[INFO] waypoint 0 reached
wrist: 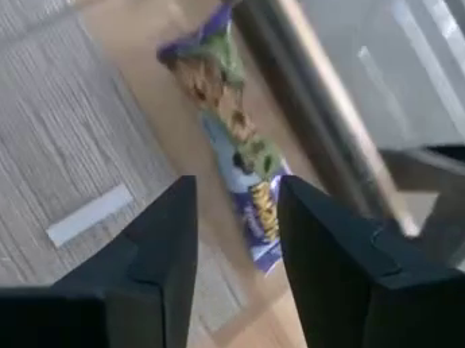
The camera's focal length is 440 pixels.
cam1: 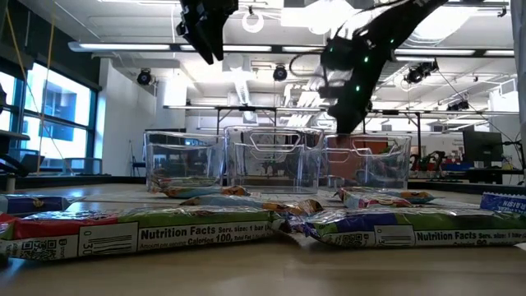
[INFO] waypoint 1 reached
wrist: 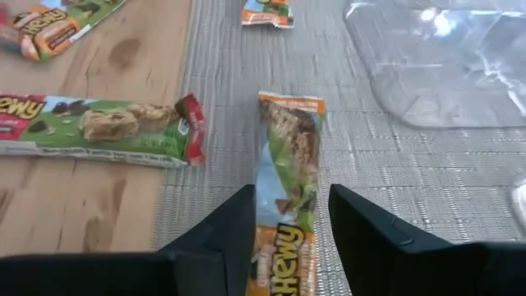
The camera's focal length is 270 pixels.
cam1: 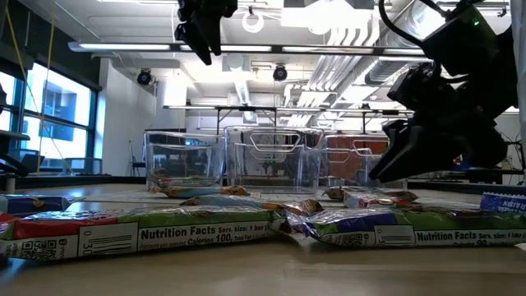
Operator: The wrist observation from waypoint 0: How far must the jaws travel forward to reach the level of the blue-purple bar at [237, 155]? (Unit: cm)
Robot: 10.2 cm
